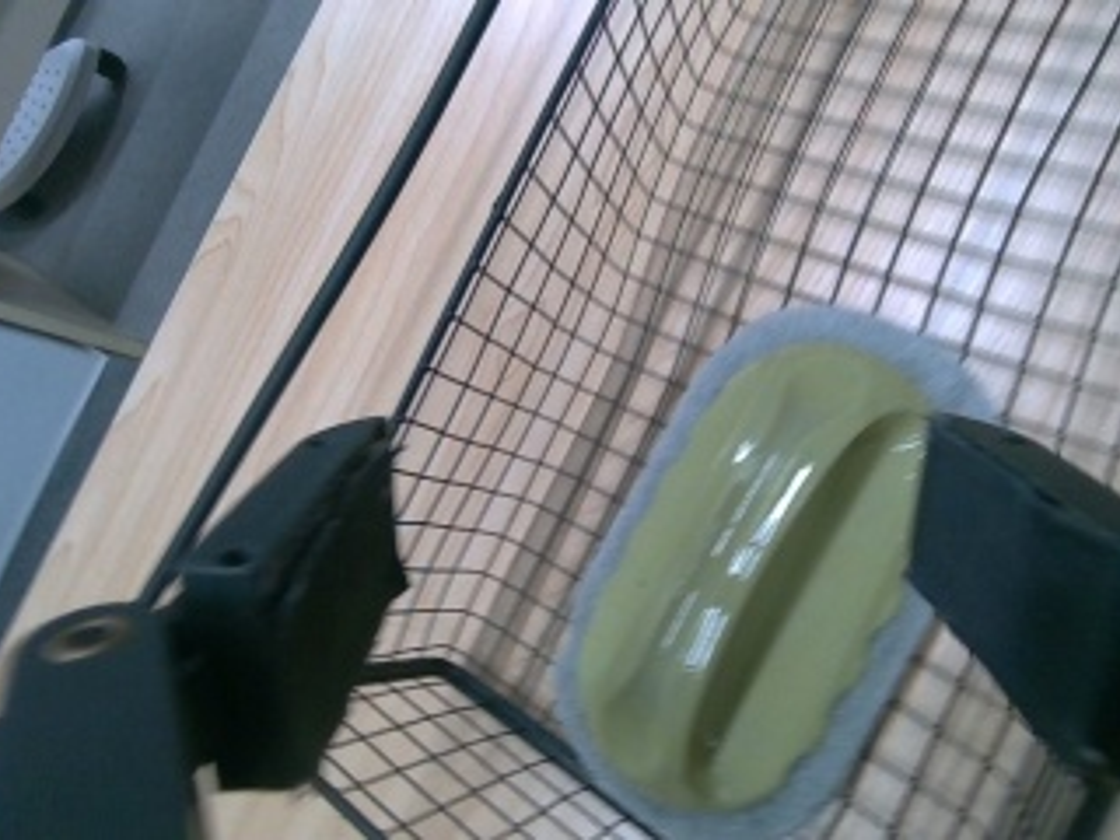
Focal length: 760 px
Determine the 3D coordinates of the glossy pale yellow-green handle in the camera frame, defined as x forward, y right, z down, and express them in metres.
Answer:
(0.167, 0.038, 0.039)
